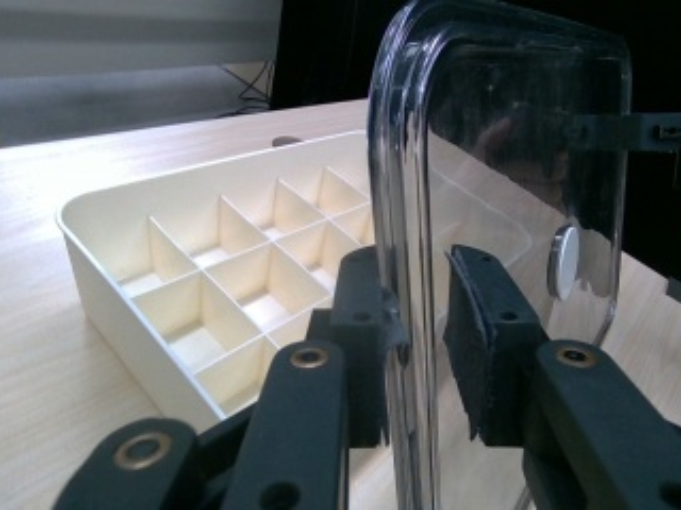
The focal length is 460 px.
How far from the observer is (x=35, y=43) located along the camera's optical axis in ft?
4.260

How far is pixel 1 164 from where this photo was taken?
0.407 metres

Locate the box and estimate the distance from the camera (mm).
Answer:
[209,277], 293 mm

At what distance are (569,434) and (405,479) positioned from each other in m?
0.052

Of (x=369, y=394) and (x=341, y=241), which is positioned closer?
(x=369, y=394)

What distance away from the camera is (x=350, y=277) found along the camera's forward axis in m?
0.095

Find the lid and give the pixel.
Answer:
[516, 128]

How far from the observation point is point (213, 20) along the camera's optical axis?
161.5 cm

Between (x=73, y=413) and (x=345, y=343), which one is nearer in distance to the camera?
(x=345, y=343)

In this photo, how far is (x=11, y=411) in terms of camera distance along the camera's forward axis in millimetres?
256

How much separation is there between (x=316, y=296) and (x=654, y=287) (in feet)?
1.415

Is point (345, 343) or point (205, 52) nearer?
point (345, 343)

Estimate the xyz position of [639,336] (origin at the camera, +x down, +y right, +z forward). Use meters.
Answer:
(0.082, 0.298, 0.437)

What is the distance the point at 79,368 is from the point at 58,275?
8.3 cm

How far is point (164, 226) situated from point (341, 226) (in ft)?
0.444

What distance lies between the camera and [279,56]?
57.42 inches

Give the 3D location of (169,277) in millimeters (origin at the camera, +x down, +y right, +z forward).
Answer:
(16, -120, 333)

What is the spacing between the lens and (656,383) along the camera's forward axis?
15.41 inches

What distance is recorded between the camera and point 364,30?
4.456ft
